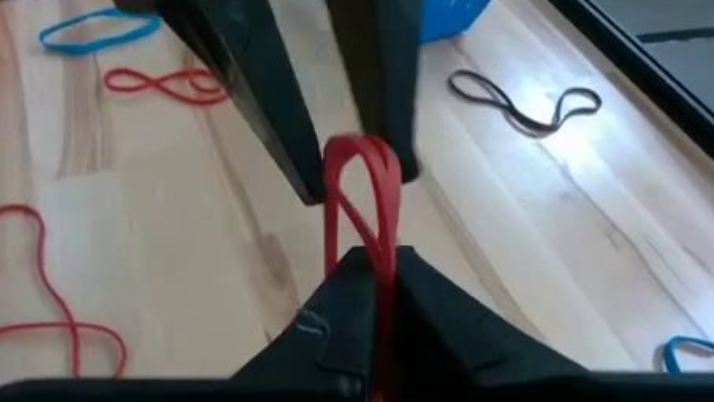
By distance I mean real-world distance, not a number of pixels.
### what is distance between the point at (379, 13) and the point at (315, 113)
Around 21.8 centimeters

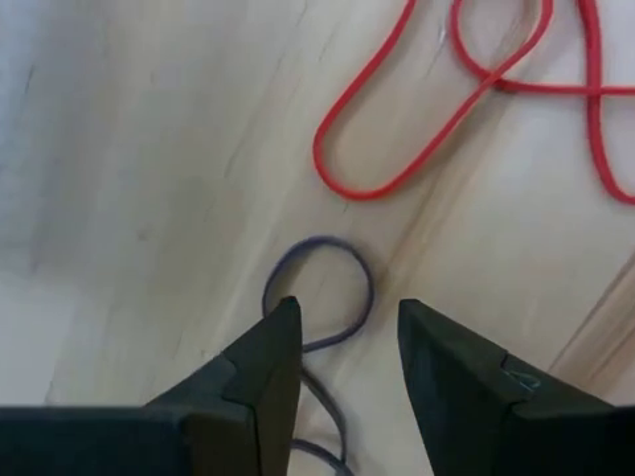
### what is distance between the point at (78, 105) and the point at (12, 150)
Around 2.4 centimeters

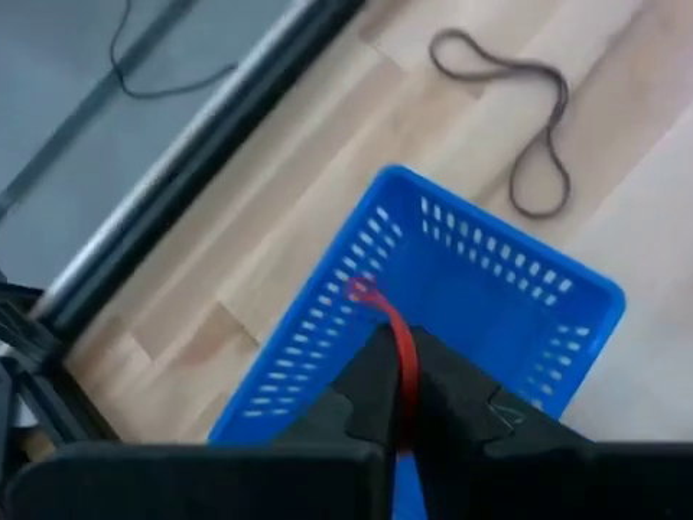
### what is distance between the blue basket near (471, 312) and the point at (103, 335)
Around 22.5 centimeters

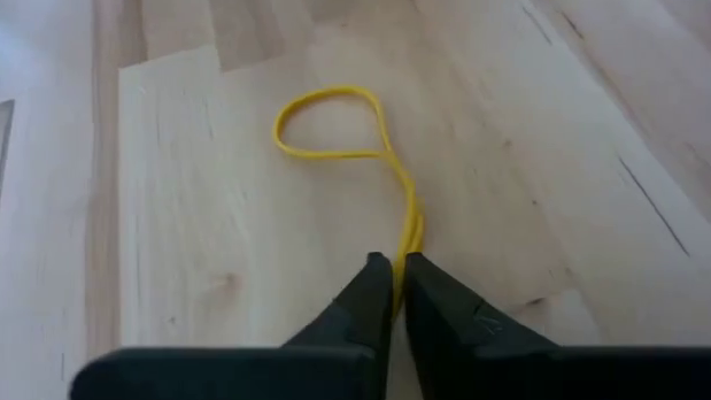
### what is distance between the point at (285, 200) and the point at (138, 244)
Around 4.8 centimeters

